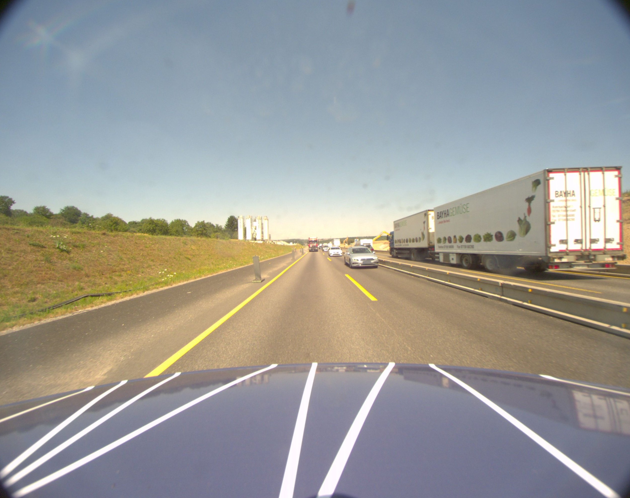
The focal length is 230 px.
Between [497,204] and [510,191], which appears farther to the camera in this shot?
[497,204]

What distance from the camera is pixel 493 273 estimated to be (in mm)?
11535

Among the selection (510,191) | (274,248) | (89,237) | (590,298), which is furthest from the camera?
(274,248)

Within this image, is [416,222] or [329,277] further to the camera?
[416,222]

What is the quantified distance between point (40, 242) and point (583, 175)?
2207cm

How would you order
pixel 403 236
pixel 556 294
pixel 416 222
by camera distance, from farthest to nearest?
pixel 403 236 > pixel 416 222 > pixel 556 294

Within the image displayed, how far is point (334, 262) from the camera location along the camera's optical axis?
22720mm

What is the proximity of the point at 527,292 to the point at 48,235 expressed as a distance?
20846mm

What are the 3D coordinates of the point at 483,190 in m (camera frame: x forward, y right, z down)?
(11.09, 8.19, -2.84)

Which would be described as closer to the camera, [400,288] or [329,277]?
[400,288]

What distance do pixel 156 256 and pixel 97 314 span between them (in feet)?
38.5

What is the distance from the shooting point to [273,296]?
789 cm

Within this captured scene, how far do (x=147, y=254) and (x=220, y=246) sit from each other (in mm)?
14290

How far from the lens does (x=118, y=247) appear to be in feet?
47.9

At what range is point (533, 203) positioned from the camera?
860 cm

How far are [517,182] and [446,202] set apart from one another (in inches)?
201

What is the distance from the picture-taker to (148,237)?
18.8 metres

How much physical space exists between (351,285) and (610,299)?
7.34 metres

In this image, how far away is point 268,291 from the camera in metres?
8.85

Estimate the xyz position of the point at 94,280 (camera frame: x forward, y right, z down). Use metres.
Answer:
(10.72, -10.40, 1.46)

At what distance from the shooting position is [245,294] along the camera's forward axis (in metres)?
8.35

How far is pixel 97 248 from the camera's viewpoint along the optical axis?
13229 millimetres

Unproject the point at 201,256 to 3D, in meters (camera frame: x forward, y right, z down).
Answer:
(22.47, -11.26, 0.78)
